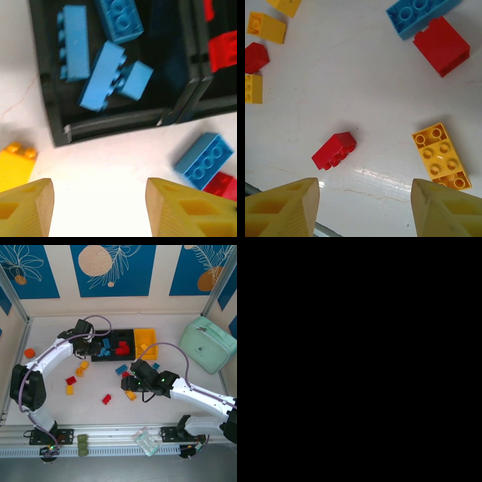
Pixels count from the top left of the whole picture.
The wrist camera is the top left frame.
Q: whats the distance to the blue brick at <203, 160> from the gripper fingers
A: I estimate 7.0 inches.
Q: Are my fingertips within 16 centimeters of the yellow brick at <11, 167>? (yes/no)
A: Yes
